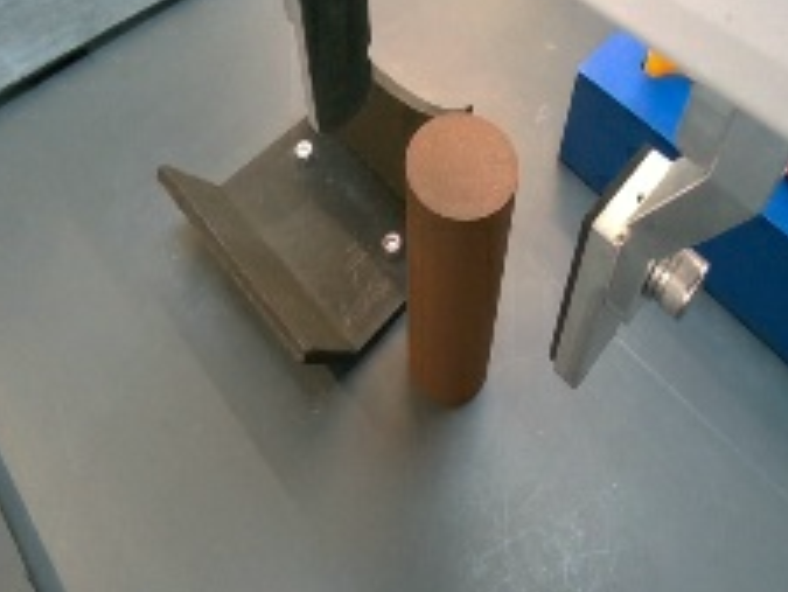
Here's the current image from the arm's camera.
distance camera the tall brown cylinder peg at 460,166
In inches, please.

7.5 inches

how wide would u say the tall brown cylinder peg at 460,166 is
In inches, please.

1.3 inches

